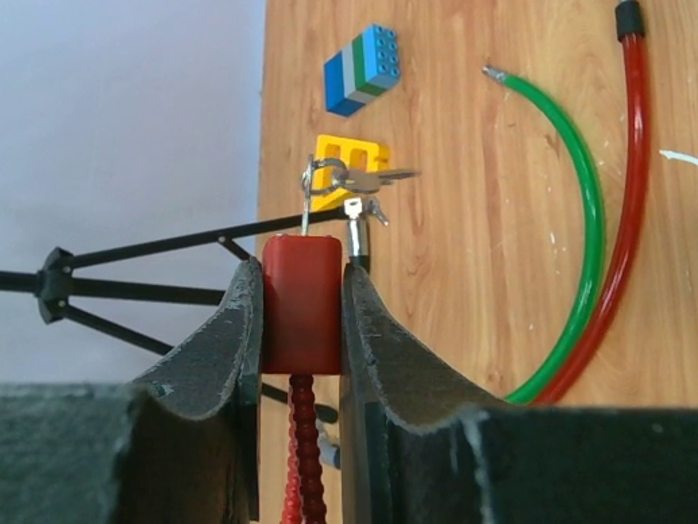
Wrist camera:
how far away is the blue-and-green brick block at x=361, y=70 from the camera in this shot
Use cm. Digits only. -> 63.8
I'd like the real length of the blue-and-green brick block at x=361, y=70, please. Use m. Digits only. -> 0.105
